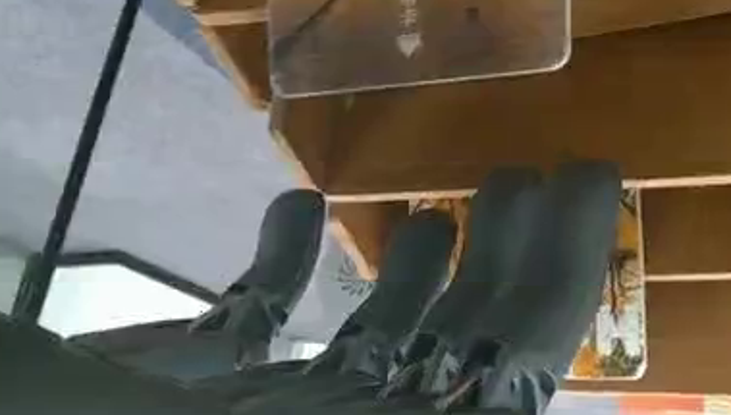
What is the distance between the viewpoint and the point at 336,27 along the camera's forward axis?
14.3 cm

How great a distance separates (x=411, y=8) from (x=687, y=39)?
5.7 centimetres

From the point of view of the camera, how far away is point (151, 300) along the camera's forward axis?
10.050ft

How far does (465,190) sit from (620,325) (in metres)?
0.042

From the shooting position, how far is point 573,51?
0.544 feet

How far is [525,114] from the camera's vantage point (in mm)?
164

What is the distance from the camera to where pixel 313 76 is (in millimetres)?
146

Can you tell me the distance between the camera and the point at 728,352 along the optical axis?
0.564 ft

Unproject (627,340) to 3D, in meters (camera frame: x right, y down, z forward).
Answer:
(0.054, 0.027, 0.165)

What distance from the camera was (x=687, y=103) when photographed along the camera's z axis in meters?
0.149

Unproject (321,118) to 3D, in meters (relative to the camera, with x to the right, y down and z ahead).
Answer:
(-0.009, -0.019, 0.183)

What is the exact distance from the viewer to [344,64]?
0.469 ft

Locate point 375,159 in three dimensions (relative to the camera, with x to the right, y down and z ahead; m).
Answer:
(0.003, -0.010, 0.176)

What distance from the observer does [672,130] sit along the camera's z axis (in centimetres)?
14.8
